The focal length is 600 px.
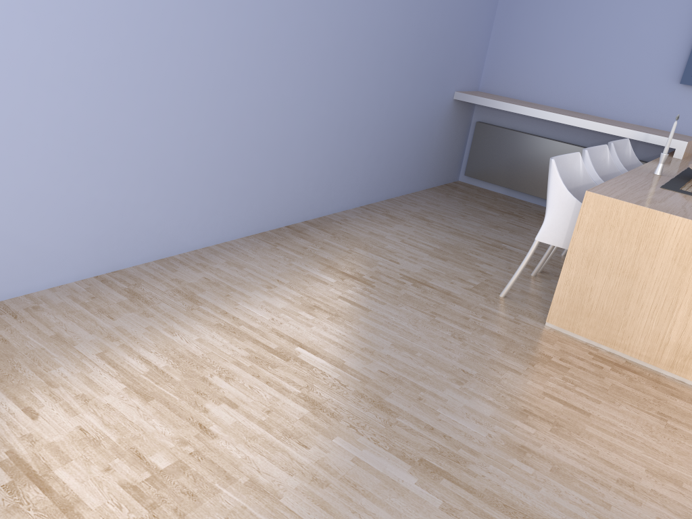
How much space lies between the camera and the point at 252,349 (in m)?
2.45

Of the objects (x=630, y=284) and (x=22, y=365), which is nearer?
(x=22, y=365)

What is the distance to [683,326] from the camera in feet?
8.77

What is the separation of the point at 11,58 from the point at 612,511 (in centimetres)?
261

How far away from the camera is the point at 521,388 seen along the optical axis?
2.48 metres

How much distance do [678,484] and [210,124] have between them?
2.57 metres

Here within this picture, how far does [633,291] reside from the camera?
2766 millimetres

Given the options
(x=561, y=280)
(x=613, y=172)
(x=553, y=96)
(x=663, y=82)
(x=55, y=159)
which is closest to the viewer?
(x=55, y=159)

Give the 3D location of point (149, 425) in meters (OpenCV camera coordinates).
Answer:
(-0.64, 0.54, 1.94)

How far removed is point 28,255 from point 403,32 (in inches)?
112

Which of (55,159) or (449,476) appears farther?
(55,159)

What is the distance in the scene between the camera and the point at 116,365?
2215mm

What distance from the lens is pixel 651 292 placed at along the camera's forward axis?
8.93 feet

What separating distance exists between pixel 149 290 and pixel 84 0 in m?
1.25

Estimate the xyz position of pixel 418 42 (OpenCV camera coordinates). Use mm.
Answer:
(531, -1582, 4377)

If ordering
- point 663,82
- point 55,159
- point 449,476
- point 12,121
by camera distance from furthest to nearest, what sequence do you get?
point 663,82 → point 55,159 → point 12,121 → point 449,476

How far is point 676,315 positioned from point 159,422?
87.6 inches

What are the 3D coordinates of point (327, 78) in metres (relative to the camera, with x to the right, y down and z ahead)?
(-0.11, -1.12, 3.70)

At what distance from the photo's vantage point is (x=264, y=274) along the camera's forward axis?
3.14 m

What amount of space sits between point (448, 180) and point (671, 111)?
1.87 meters

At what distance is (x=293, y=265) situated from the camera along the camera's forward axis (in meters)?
3.31

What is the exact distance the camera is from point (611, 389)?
257 cm

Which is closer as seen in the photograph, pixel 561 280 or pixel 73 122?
pixel 73 122
